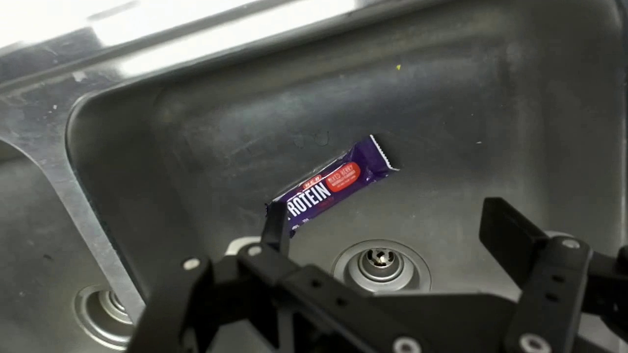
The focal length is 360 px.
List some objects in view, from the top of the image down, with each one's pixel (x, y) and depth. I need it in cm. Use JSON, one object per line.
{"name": "stainless steel sink", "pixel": [168, 149], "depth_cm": 36.0}
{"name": "purple protein bar", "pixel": [365, 163], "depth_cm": 34.3}
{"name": "stainless steel sink", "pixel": [45, 262], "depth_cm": 47.7}
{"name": "metal sink drain", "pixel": [379, 265], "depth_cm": 43.9}
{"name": "metal sink drain", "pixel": [98, 311], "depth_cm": 52.5}

